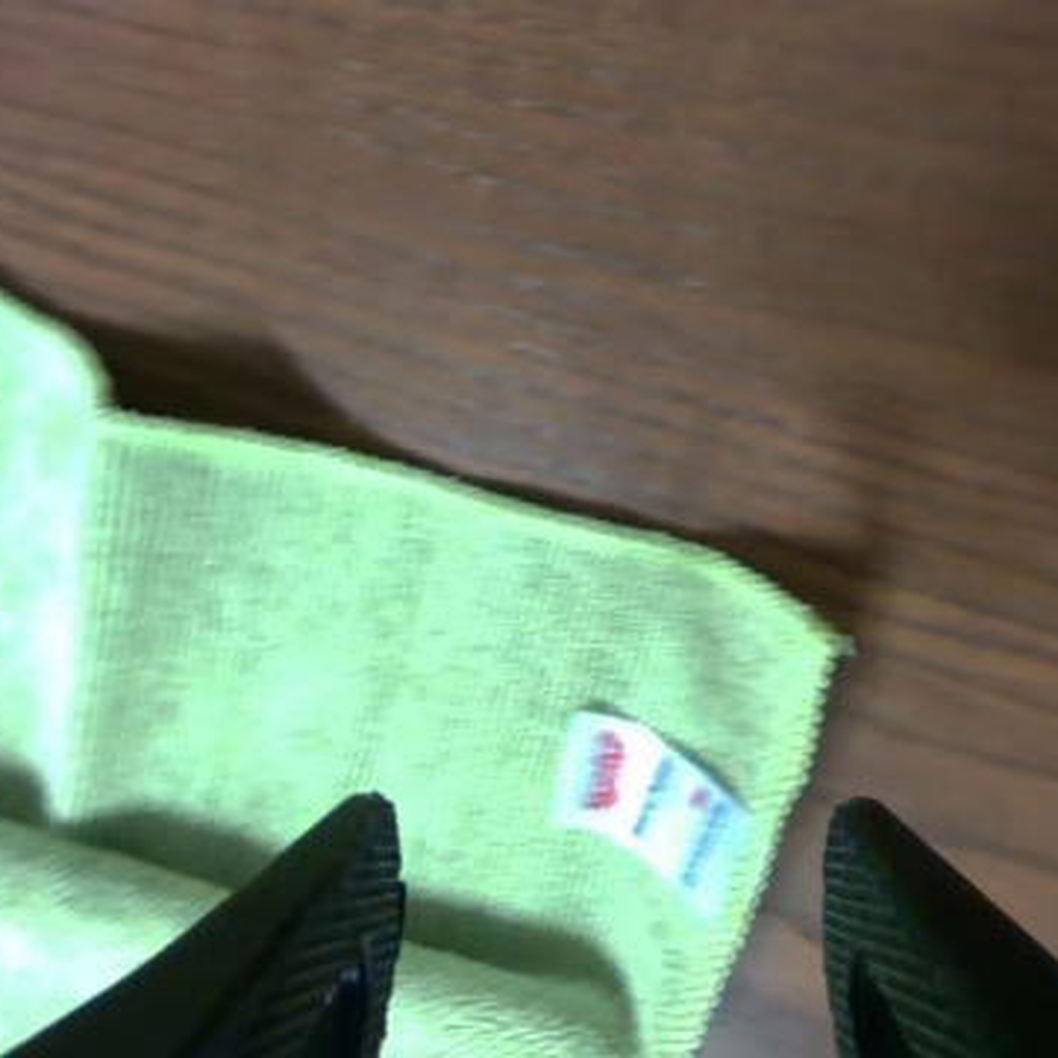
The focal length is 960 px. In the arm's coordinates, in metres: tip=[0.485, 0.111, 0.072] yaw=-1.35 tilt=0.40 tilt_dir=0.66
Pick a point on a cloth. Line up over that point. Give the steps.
Cloth: pixel (74, 630)
Going straight down, the gripper lands at: (684, 691)
Offset right in the picture ≈ -0.125 m
Offset up in the picture ≈ 0.006 m
Picture right, in the arm's axes = (cos(yaw), sin(yaw)) = (cos(-1.35), sin(-1.35)) = (0.219, -0.976)
Picture up, in the arm's axes = (-sin(yaw), cos(yaw)) = (0.976, 0.219)
Move = offset right × picture right + offset up × picture up = -0.125 × (0.219, -0.976) + 0.006 × (0.976, 0.219) = (-0.022, 0.123) m
New position = tip + move = (0.485, 0.111) + (-0.022, 0.123) = (0.463, 0.234) m
Length of the move = √((-0.022)² + 0.123²) = 0.125 m
Lined up to begin with (within 0.02 m)? 0.125 ≥ 0.02, so no
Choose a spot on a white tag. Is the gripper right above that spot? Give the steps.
White tag: pixel (636, 794)
Going straight down, the gripper lands at: (684, 691)
Offset right in the picture ≈ -0.009 m
Offset up in the picture ≈ -0.020 m
Picture right, in the arm's axes = (cos(yaw), sin(yaw)) = (cos(-1.35), sin(-1.35)) = (0.219, -0.976)
Picture up, in the arm's axes = (-sin(yaw), cos(yaw)) = (0.976, 0.219)
Move = offset right × picture right + offset up × picture up = -0.009 × (0.219, -0.976) + (-0.020) × (0.976, 0.219) = (-0.021, 0.004) m
New position = tip + move = (0.485, 0.111) + (-0.021, 0.004) = (0.464, 0.115) m
Length of the move = √((-0.021)² + 0.004²) = 0.021 m
Lined up (within 0.02 m)? 0.021 ≥ 0.02, so no
